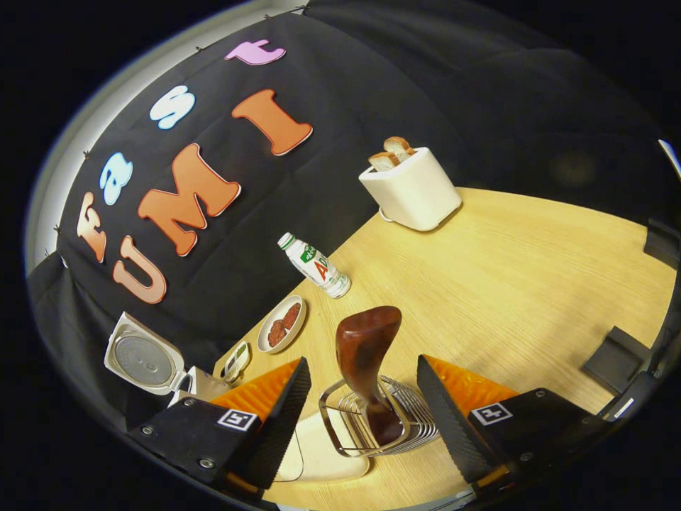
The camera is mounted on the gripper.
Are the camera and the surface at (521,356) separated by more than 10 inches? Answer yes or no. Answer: No
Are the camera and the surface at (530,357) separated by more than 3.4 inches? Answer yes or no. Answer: Yes
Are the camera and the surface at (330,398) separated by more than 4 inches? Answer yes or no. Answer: Yes
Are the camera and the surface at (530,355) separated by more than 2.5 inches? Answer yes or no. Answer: Yes
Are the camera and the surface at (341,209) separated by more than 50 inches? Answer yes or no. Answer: No
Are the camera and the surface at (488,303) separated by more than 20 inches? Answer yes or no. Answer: No
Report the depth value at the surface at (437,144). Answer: Approximately 29.5 inches
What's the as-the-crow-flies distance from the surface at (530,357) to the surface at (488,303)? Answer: Approximately 3.9 inches
